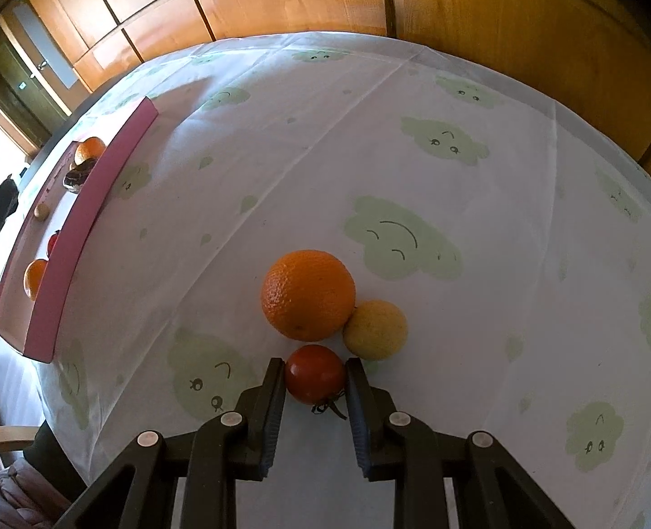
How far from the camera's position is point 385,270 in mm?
141

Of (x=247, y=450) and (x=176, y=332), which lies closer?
(x=247, y=450)

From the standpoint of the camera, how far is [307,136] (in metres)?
0.19

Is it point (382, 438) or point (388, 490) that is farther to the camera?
point (388, 490)

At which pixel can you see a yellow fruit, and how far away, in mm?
[376, 330], 108 mm

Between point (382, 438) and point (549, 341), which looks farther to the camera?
point (549, 341)

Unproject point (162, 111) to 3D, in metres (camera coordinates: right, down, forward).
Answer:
(-0.192, -0.191, 0.257)

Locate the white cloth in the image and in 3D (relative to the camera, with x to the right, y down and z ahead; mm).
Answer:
(411,157), at (58, -72, 171)

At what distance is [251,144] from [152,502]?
215 millimetres

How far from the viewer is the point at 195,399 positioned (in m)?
0.12

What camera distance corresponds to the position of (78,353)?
0.442 ft

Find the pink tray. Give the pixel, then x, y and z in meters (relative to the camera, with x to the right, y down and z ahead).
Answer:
(85, 221), at (-0.212, -0.046, 0.178)

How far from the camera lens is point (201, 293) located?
0.14 meters

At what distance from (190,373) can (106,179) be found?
0.21 metres

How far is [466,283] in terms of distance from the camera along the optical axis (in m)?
0.13

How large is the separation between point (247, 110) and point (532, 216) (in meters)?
0.24

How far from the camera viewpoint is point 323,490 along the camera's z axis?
9.6cm

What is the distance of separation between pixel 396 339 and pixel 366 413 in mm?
37

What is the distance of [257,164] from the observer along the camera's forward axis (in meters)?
0.18

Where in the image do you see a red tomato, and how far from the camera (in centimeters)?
(314,373), 10.2 centimeters

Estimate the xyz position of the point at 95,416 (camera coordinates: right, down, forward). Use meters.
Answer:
(-0.151, 0.095, 0.114)
